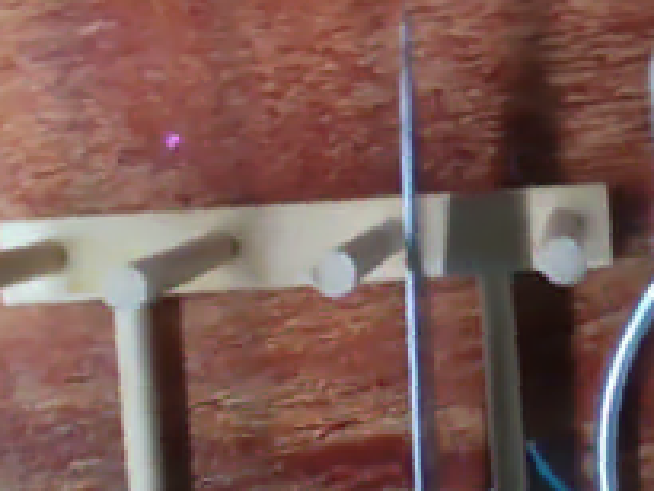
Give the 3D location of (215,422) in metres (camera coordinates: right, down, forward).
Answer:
(-0.029, 0.047, 0.393)

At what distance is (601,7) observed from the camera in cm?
37.0

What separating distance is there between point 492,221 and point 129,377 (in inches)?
4.12

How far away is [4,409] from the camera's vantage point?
40.1 centimetres

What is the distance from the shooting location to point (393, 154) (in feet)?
1.25

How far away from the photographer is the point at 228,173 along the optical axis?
1.276ft

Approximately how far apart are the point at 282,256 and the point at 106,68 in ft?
0.23

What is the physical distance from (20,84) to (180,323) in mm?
76

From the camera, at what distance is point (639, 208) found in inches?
14.62

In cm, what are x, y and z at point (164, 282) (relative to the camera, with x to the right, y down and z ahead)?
(-3.5, 0.8, 32.4)

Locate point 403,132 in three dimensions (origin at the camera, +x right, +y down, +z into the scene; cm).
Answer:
(1.9, -2.9, 36.4)

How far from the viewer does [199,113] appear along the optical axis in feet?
1.27

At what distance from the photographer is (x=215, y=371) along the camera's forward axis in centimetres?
39.2

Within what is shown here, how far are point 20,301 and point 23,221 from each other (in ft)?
0.07

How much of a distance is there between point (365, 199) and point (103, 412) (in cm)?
9.1

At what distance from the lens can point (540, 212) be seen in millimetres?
362

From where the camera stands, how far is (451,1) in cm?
37.6

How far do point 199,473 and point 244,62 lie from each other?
0.362 ft

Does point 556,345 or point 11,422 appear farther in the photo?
point 11,422
